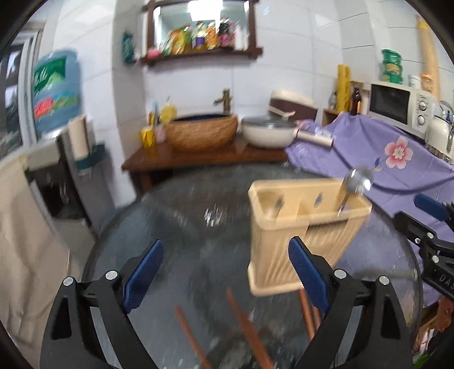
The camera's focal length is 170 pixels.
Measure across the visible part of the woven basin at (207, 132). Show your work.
Physical size ≈ 34.2 cm
Edges: (165, 135), (236, 130)
Size in the image = √((236 - 165)² + (135 - 130)²) = 71 px
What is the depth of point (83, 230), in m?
0.625
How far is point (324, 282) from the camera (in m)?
0.063
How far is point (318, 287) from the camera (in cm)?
6.5
